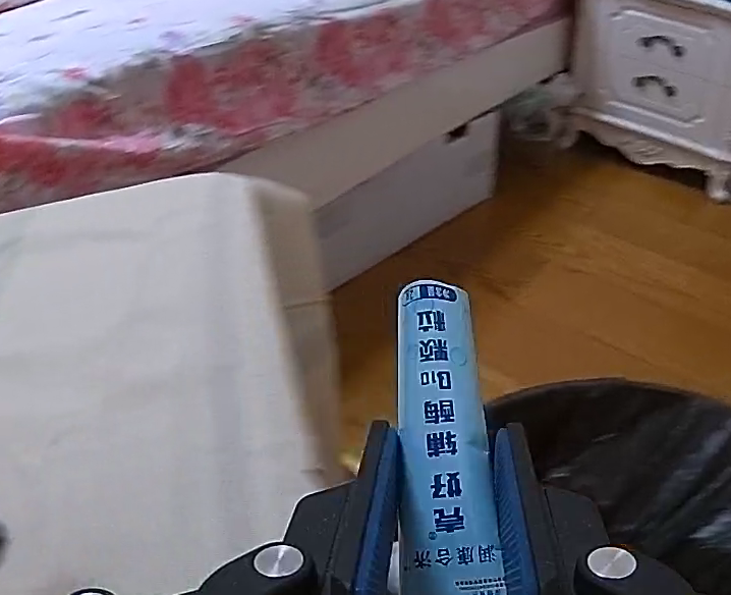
The photo places the spot at pixel (298, 320) at a depth of 18.1 in.
The spot at pixel (508, 207) and the spot at pixel (50, 207) sit about 51.3 in from each other.
Looking through the camera, the spot at pixel (50, 207) is about 14.6 in away.
In this photo, of the spot at pixel (83, 170) and the spot at pixel (508, 207), the more distant one is the spot at pixel (508, 207).
The photo places the spot at pixel (503, 575) at a depth of 3.8 in.
The camera depth at the spot at pixel (555, 49) is 61.6 in.
